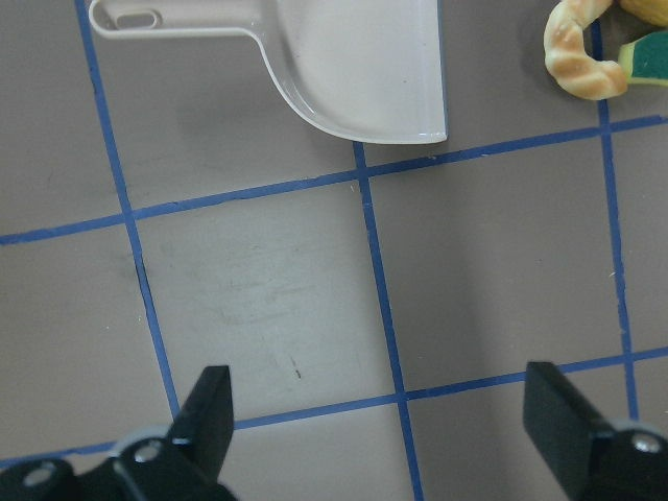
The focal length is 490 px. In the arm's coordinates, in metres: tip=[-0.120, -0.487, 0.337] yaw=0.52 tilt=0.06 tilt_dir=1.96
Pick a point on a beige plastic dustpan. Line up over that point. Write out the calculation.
Beige plastic dustpan: at (356, 65)
Where the gripper would land: (359, 240)
Gap right in the picture: about -0.001 m
Gap up in the picture: about 0.167 m
Picture right, in the arm's axes = (cos(yaw), sin(yaw)) = (cos(0.52), sin(0.52)) = (0.868, 0.497)
Picture up, in the arm's axes = (-sin(yaw), cos(yaw)) = (-0.497, 0.868)
Move = gap right * picture right + gap up * picture up = -0.001 * (0.868, 0.497) + 0.167 * (-0.497, 0.868) = (-0.084, 0.144) m
New position = tip + move = (-0.120, -0.487) + (-0.084, 0.144) = (-0.204, -0.343) m
Length of the move = sqrt((-0.084)^2 + 0.144^2) = 0.167 m
Lined up before moving (within 0.02 m)? 0.167 >= 0.02, so no
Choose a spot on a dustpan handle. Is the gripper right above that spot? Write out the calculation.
Dustpan handle: at (126, 20)
Where the gripper would land: (359, 240)
Gap right in the picture: about -0.183 m
Gap up in the picture: about 0.187 m
Picture right, in the arm's axes = (cos(yaw), sin(yaw)) = (cos(0.52), sin(0.52)) = (0.868, 0.497)
Picture up, in the arm's axes = (-sin(yaw), cos(yaw)) = (-0.497, 0.868)
Move = gap right * picture right + gap up * picture up = -0.183 * (0.868, 0.497) + 0.187 * (-0.497, 0.868) = (-0.252, 0.071) m
New position = tip + move = (-0.120, -0.487) + (-0.252, 0.071) = (-0.372, -0.416) m
Length of the move = sqrt((-0.252)^2 + 0.071^2) = 0.262 m
Lined up (within 0.02 m)? 0.262 >= 0.02, so no
